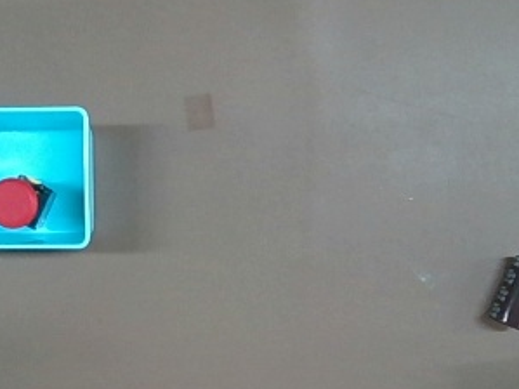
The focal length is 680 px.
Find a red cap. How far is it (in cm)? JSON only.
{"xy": [11, 202], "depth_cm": 51.5}
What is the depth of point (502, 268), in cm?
59.9
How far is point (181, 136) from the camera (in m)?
0.586
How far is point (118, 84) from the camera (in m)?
0.581
